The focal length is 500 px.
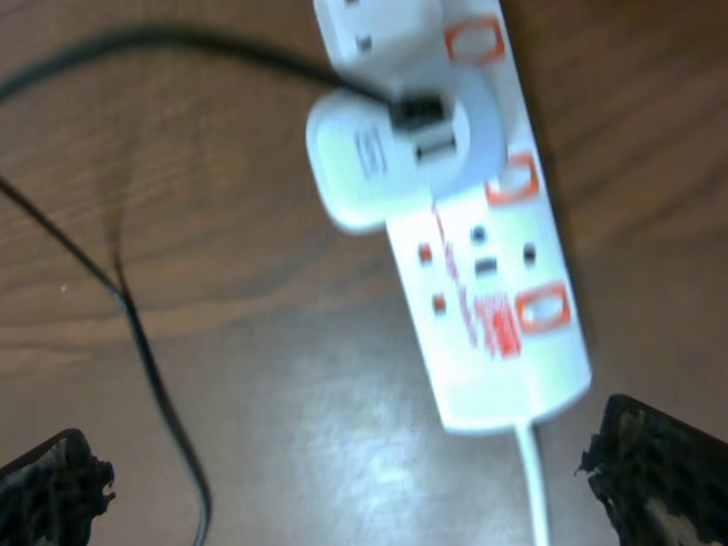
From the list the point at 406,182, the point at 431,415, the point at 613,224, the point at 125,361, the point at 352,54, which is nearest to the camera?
the point at 406,182

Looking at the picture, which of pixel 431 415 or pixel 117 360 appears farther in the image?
pixel 117 360

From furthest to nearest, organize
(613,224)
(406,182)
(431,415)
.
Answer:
(431,415) → (613,224) → (406,182)

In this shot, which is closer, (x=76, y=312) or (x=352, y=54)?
(x=352, y=54)

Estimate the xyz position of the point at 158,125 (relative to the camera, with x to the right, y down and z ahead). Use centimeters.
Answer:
(-10.6, -7.6, 25.0)

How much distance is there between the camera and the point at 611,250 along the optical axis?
221mm

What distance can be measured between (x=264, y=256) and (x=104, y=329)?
0.114 meters

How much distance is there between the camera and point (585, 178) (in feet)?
0.712

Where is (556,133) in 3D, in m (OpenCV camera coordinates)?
(0.080, -0.059, 0.216)

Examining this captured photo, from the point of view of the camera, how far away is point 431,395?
250mm

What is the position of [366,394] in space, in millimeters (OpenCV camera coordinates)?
(1, 62, 257)

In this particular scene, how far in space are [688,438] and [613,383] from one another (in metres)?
0.170

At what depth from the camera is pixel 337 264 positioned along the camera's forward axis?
0.245 metres

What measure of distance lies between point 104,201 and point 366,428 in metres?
0.187

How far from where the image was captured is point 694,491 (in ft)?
0.240

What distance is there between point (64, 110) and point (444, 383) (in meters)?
0.243

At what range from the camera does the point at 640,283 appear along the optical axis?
8.71 inches

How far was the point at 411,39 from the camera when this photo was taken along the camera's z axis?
19.3 cm

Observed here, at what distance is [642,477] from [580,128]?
0.544 ft

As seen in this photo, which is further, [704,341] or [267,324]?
[267,324]

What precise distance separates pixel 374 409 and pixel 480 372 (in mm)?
67

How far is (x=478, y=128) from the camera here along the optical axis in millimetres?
169

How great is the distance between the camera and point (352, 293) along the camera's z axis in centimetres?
24.6
